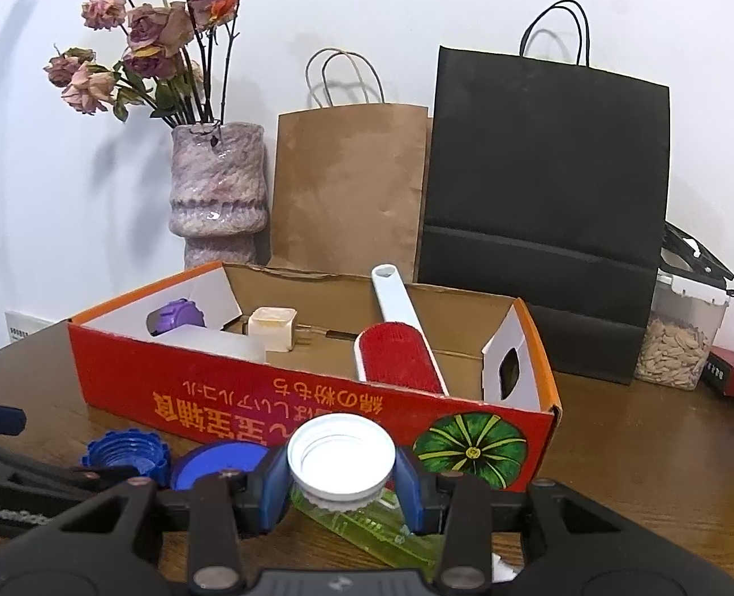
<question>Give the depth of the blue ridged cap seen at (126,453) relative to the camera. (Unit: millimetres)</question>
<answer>Its depth is about 206 millimetres.</answer>
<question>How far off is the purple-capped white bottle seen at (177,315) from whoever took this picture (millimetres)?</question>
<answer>That's 349 millimetres.</answer>
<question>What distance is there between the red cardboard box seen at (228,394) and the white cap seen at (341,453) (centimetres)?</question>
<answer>Around 11.5 centimetres, point to point.</answer>
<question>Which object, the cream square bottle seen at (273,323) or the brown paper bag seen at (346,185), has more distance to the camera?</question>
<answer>I'd go with the brown paper bag.</answer>
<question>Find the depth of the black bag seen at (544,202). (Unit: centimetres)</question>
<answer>About 39.0 centimetres.</answer>
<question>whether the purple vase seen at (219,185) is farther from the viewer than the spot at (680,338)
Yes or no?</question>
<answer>Yes.</answer>
